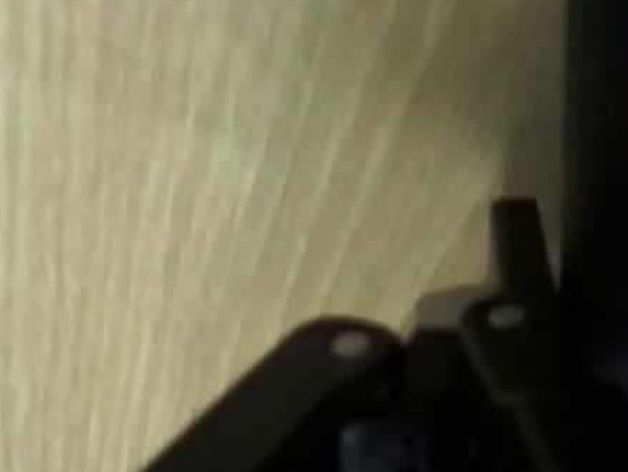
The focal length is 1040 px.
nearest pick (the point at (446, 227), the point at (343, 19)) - the point at (343, 19)
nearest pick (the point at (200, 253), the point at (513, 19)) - the point at (513, 19)
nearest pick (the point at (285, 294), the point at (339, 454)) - the point at (339, 454)
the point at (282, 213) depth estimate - 20.4 centimeters
